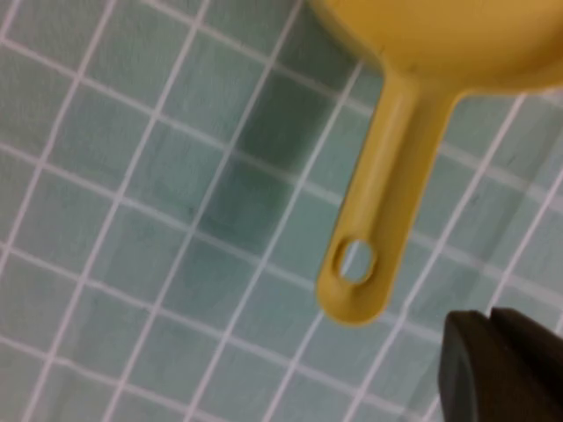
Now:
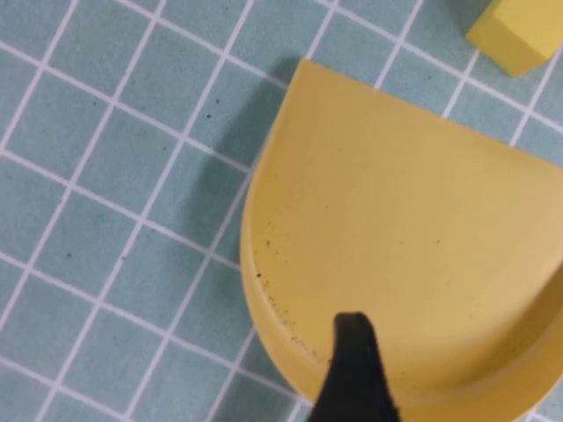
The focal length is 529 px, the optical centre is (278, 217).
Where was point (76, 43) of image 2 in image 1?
out of view
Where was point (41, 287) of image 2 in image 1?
out of view
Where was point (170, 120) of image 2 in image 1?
out of view
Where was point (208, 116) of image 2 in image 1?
out of view
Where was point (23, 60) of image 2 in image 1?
out of view
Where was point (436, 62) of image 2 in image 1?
out of view
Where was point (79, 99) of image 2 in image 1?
out of view
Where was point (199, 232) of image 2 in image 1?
out of view
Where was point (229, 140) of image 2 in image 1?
out of view
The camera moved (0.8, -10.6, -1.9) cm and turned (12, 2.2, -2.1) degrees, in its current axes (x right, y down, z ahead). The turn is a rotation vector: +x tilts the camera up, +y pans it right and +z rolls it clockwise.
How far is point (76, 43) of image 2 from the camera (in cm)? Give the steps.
Same point in image 1: out of view, so can't triangulate
Depth ≈ 32.6 cm
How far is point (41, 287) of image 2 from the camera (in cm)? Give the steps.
Same point in image 1: out of view, so can't triangulate
Depth ≈ 32.6 cm
